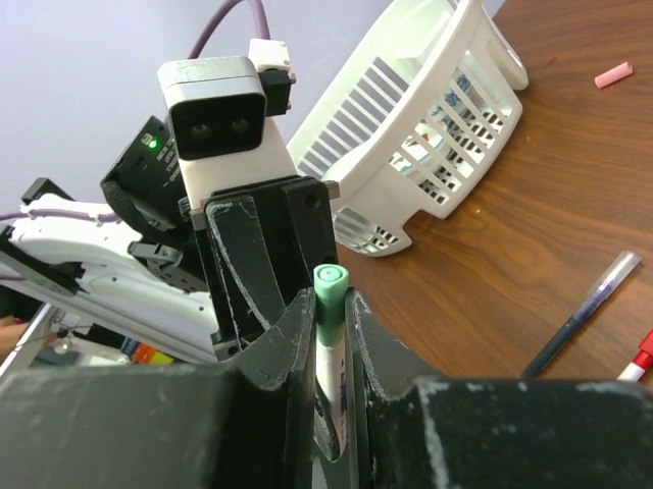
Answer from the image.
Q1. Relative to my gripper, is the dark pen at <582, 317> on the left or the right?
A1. right

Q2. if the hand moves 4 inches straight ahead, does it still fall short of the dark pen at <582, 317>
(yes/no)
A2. no

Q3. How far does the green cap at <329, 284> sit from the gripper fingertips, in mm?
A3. 15 millimeters

